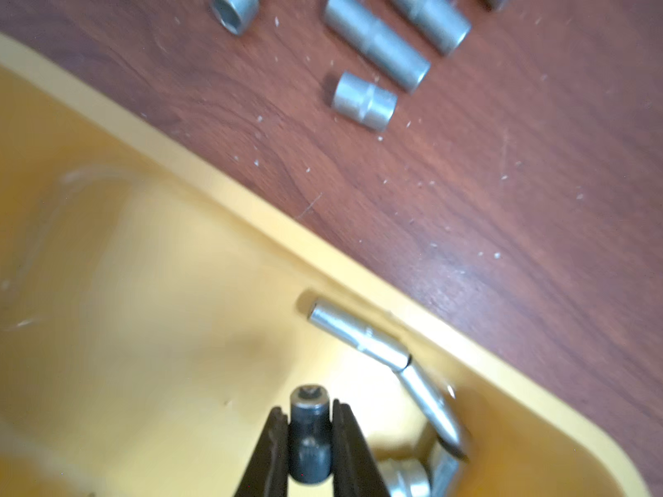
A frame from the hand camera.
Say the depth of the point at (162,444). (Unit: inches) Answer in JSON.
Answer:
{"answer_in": 4.8}
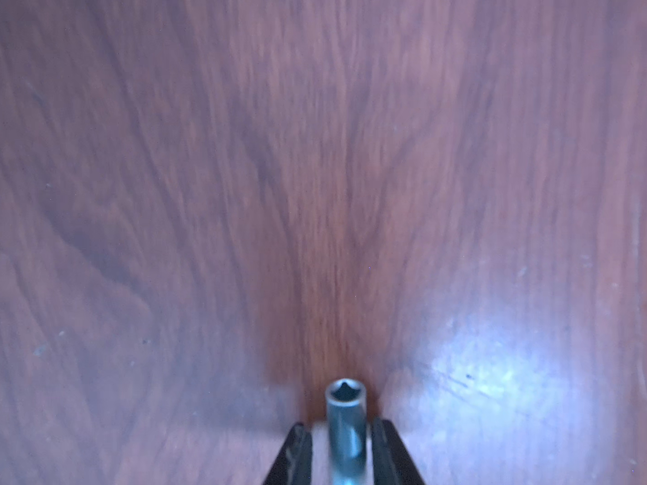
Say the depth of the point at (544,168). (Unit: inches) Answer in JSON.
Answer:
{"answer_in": 3.0}
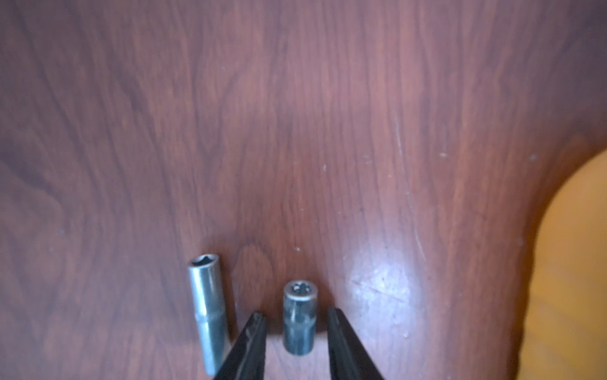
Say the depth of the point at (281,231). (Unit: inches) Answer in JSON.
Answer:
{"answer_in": 3.6}
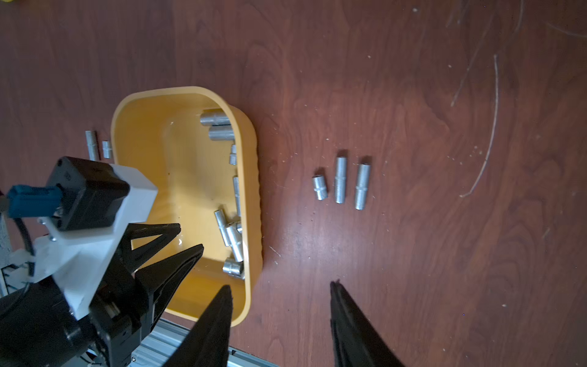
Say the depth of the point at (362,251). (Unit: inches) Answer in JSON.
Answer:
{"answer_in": 9.2}
